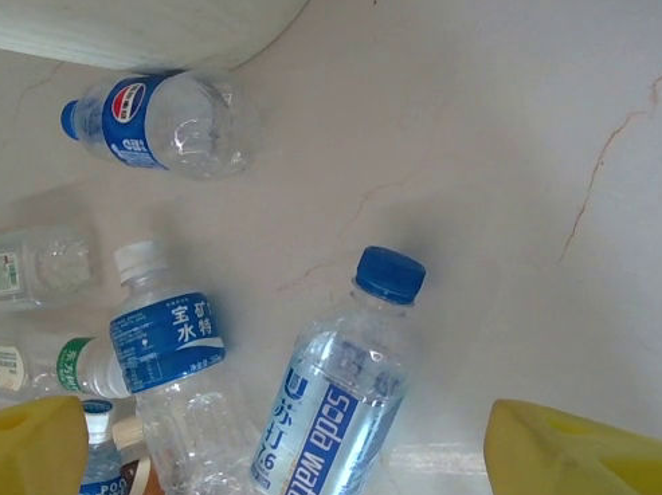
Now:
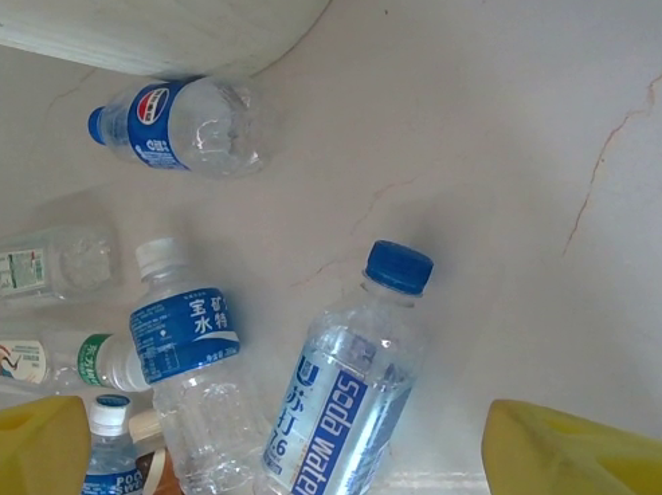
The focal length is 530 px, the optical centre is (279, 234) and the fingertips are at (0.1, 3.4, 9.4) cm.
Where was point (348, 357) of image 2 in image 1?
[337, 369]
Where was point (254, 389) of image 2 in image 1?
[241, 395]
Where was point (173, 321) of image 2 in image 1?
[155, 329]
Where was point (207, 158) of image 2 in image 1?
[187, 160]
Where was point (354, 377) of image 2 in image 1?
[345, 391]
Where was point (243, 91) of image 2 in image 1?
[224, 88]
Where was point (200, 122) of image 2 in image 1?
[179, 122]
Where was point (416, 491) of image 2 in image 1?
out of view
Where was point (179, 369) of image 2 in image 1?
[162, 380]
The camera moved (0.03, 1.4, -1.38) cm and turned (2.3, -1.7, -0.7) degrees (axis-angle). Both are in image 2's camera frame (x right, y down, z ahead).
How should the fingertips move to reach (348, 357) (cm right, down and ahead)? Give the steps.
Match in image 1: (337, 369)
Lens distortion: small
Corrected for the turn = (337, 369) rotated by (-2.3, 1.7, 0.7) degrees = (352, 393)
Shift in y = 393 - 357 = 36 px
Pixels from centre = 393 - 234 = 159 px
Depth = (focal length * move down - pixels from centre * move ahead) / shift = (530 * 1.4 - 159 * (-1.38)) / 36 = (742 - (-219.42)) / 36 = 961.42 / 36 = 26.7 cm
Right of the camera = (x - centre x) * depth / focal length = (348 - 279) * 26.7 / 530 = 3.5 cm
Down from the camera = (y - centre y) * depth / focal length = (357 - 234) * 26.7 / 530 = 6.2 cm
Offset = (right, down, depth) - fingertips = (3.5, 6.2, 26.7) - (0.1, 3.4, 9.4) = (3.4, 2.8, 17.3) cm
Would the fingertips close on that exact spot? no
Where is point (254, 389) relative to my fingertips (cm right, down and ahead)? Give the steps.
Match in image 1: (241, 395)
Lens distortion: small
Corrected for the turn = (241, 395) rotated by (-2.3, 1.7, 0.7) degrees = (254, 418)
Shift in y = 418 - 389 = 29 px
Pixels from centre = 418 - 234 = 184 px
Depth = (focal length * move down - pixels from centre * move ahead) / shift = (530 * 1.4 - 184 * (-1.38)) / 29 = (742 - (-253.92)) / 29 = 995.92 / 29 = 34.3 cm
Right of the camera = (x - centre x) * depth / focal length = (254 - 279) * 34.3 / 530 = -1.6 cm
Down from the camera = (y - centre y) * depth / focal length = (389 - 234) * 34.3 / 530 = 10.0 cm
Offset = (right, down, depth) - fingertips = (-1.6, 10.0, 34.3) - (0.1, 3.4, 9.4) = (-1.7, 6.6, 24.9) cm
Would the fingertips close on that exact spot? no
